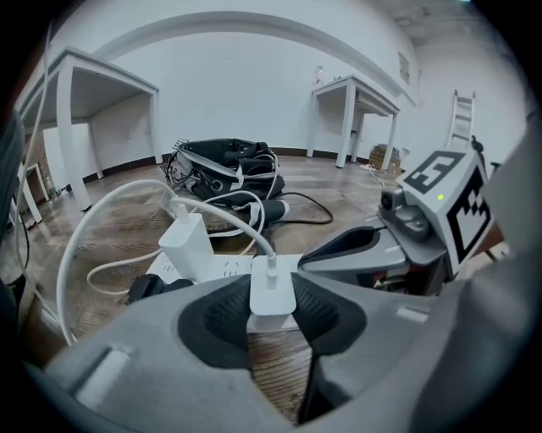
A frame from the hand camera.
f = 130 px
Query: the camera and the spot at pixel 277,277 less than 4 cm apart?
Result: Nope.
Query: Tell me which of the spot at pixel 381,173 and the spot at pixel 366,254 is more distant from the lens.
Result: The spot at pixel 381,173 lies farther out.
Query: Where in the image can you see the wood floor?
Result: 339,208
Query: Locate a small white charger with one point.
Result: 273,287
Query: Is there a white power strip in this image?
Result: Yep.
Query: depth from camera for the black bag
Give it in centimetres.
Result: About 42.4 cm.
